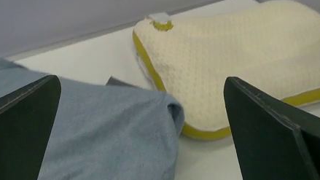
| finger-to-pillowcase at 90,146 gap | 0.363 meters |
